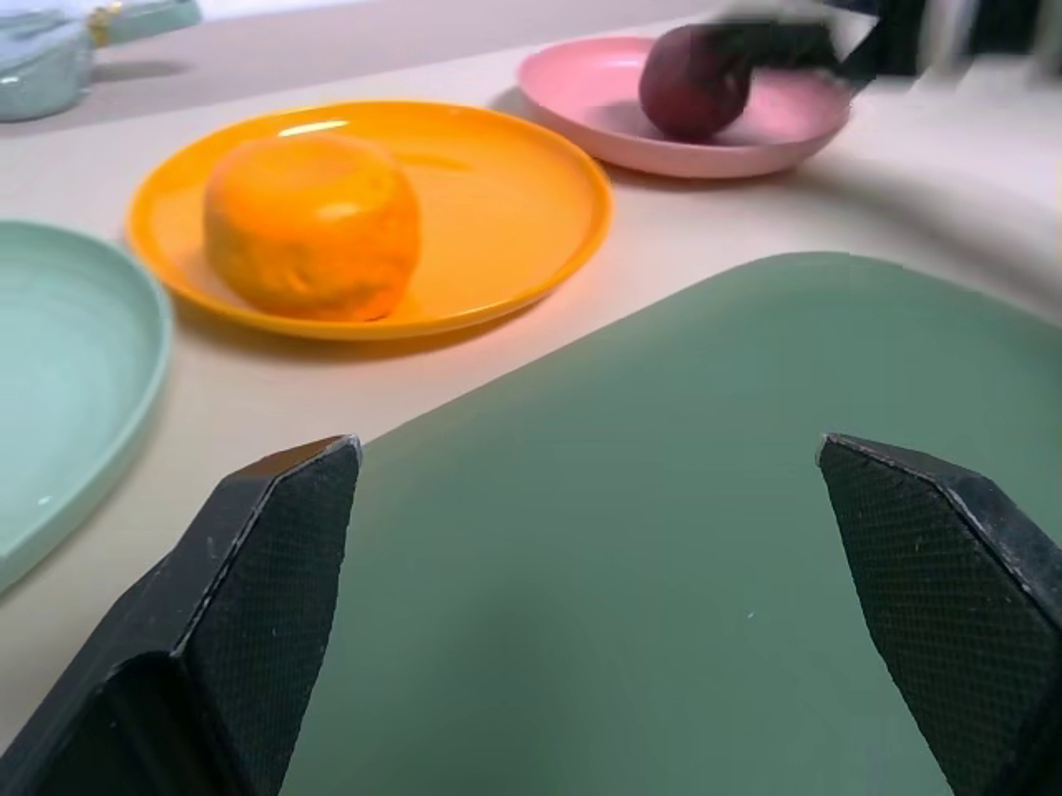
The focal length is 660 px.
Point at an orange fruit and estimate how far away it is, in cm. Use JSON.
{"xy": [309, 223], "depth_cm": 20.8}
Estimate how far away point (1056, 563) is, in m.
0.06
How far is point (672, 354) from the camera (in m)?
0.24
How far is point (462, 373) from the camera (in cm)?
23.0
